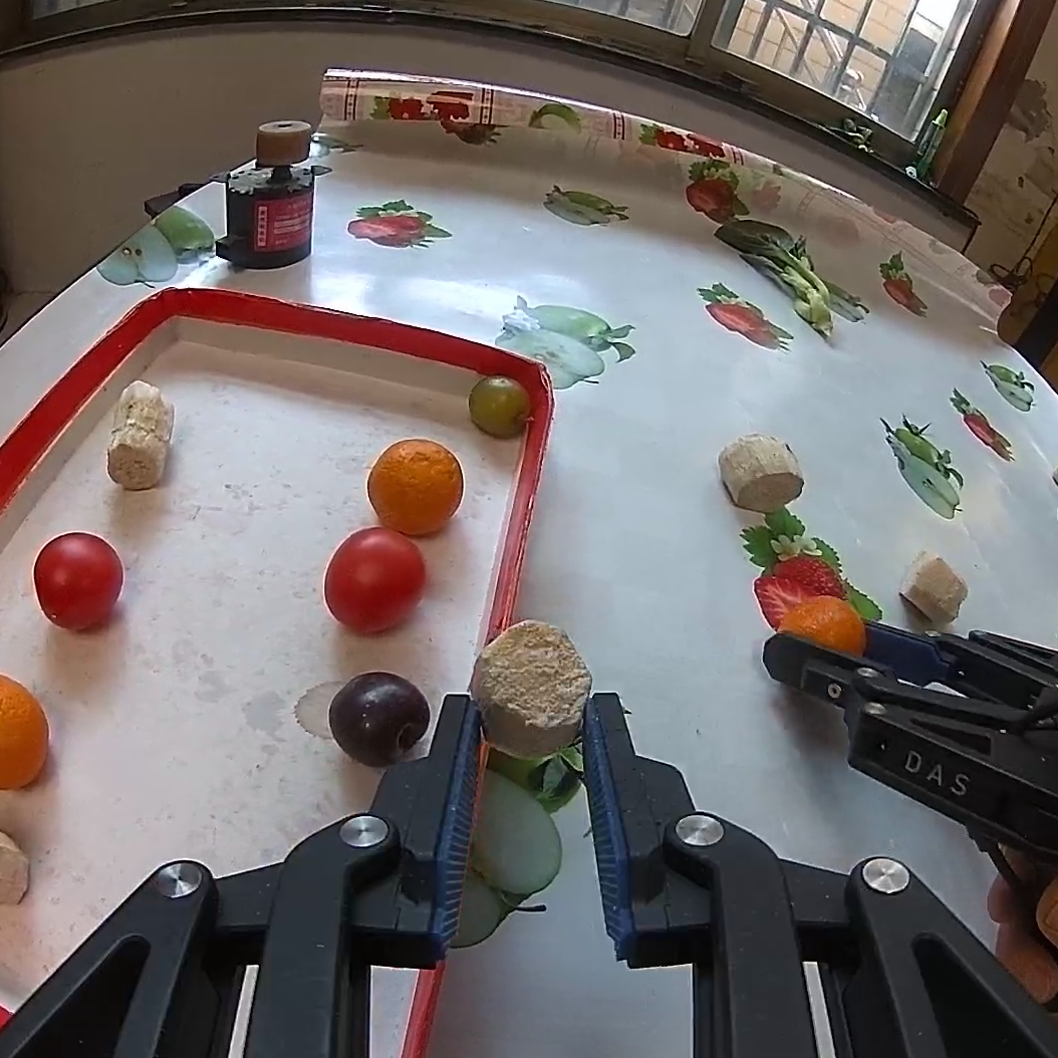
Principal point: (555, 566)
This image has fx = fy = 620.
Using the camera axes x right, y down, z forward, what are the x, y, z coordinates of the dark plum in centimetres? (-4.0, 4.5, 16.1)
How many centimetres is the red label from the camera along each axis? The axes are x right, y down, z forward; give signed x, y, z. (-15.3, -20.2, 30.9)
Locate the beige chunk in 3D relative to the camera. Output x, y, z in centimetres, where the axes are x right, y down, z forward. (0.1, 2.9, 11.8)
